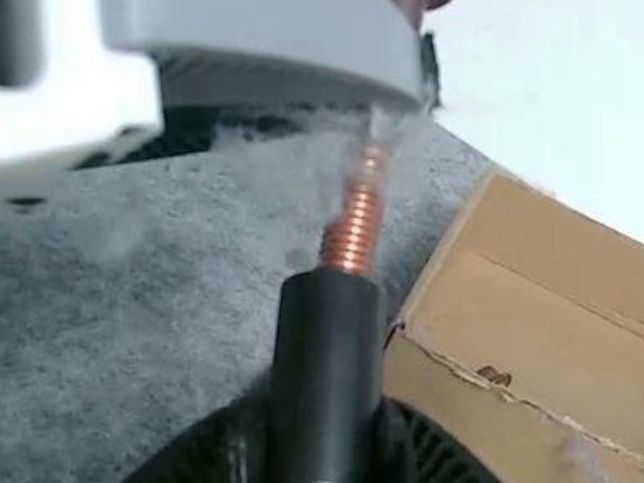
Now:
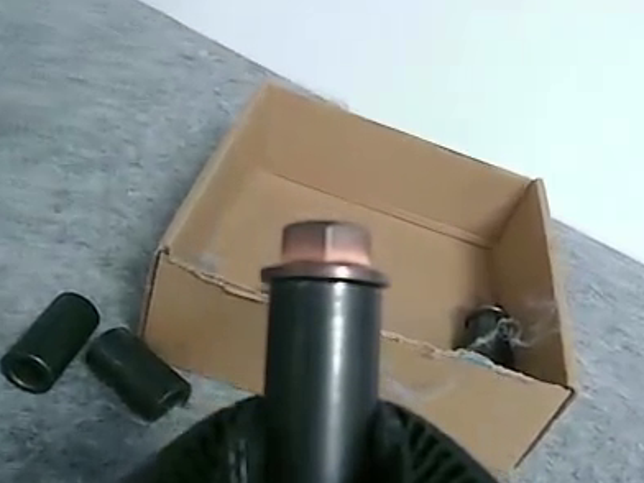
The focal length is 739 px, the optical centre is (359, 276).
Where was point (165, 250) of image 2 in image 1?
[401, 325]
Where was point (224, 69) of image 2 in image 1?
[439, 149]
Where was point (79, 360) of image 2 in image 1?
hidden
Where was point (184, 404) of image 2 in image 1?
hidden
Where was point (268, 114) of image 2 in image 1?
[489, 200]
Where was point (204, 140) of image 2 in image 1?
[418, 215]
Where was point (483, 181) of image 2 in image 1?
out of view
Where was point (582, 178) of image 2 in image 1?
out of view
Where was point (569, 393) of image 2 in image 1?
out of view
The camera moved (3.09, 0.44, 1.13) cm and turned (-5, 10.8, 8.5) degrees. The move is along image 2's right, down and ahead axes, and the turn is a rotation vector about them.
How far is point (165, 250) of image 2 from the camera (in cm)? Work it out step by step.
Same point in image 1: (401, 325)
Lens distortion: small
Without the rotation = (401, 325) rotated by (5, -10.8, -8.5) degrees = (264, 264)
Parallax in x = 264 - 165 = 99 px
Pixels from centre = 264 - 359 = -95 px
Depth = (focal length * move right - pixels from centre * move ahead) / parallax = (739 * 3.09 - (-95) * 1.13) / 99 = (2283.51 - (-107.35)) / 99 = 2390.86 / 99 = 24.2 cm
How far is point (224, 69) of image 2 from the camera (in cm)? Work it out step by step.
Same point in image 1: (439, 149)
Lens distortion: small
Without the rotation = (439, 149) rotated by (5, -10.8, -8.5) degrees = (275, 81)
Parallax in x = 275 - 224 = 51 px
Pixels from centre = 275 - 359 = -84 px
Depth = (focal length * move right - pixels from centre * move ahead) / parallax = (739 * 3.09 - (-84) * 1.13) / 51 = (2283.51 - (-94.92)) / 51 = 2378.43 / 51 = 46.6 cm
